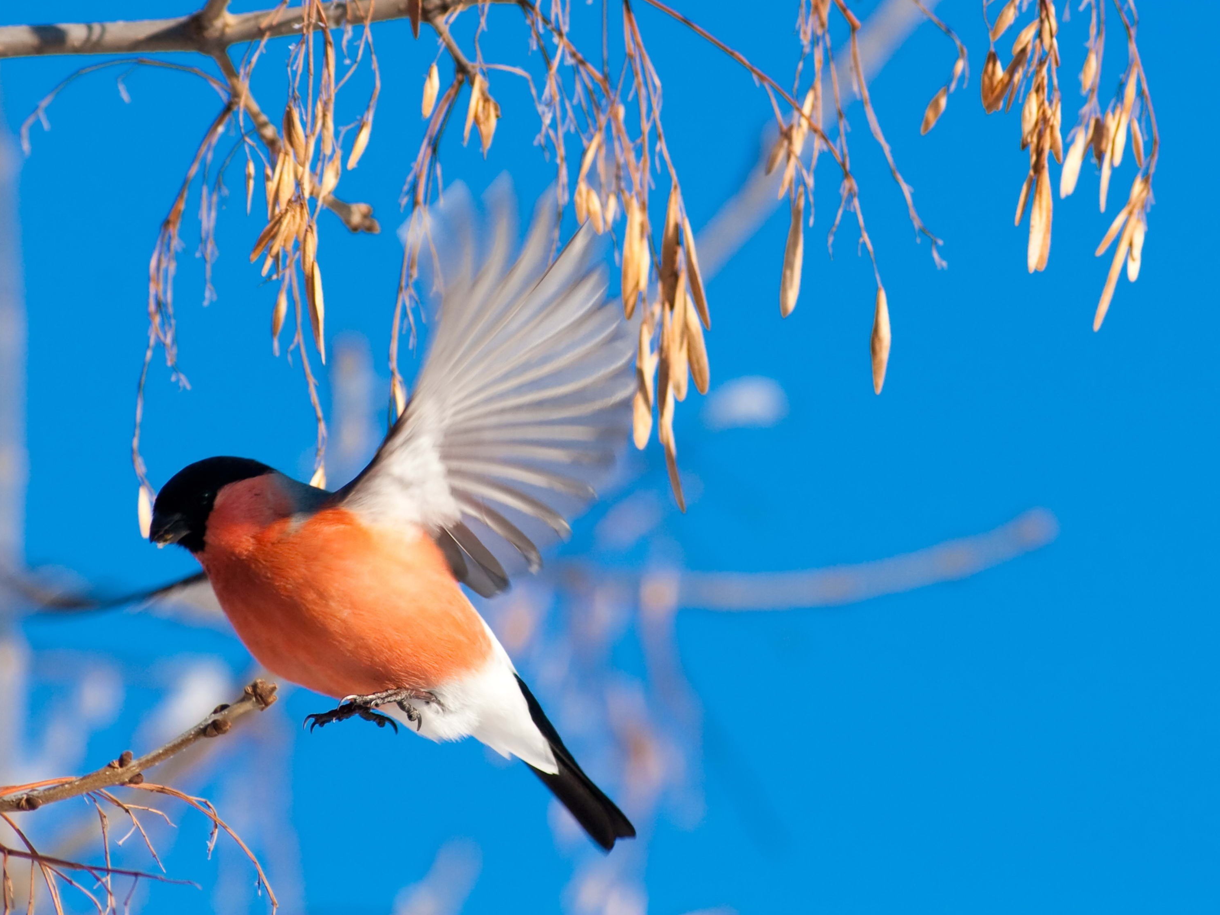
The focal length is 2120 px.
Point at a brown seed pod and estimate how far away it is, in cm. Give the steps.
Position in the image: (793, 256)
Endpoints: (787, 316), (801, 186)
Size in the image = sqrt((801 - 787)**2 + (316 - 186)**2) = 131 px
Physical size ~ 2.8 cm
Depth = focal length * physical size / size in the image = 2120 * 2.8 / 131 = 45.3 cm
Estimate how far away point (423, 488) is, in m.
0.549
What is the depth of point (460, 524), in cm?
55.6
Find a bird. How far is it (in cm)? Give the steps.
Position in the image: (432, 512)
Endpoints: (321, 723), (583, 228)
Size in the image = sqrt((583 - 321)**2 + (723 - 228)**2) = 560 px
Physical size ~ 14.4 cm
Depth = focal length * physical size / size in the image = 2120 * 14.4 / 560 = 54.5 cm
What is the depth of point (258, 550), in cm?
54.4
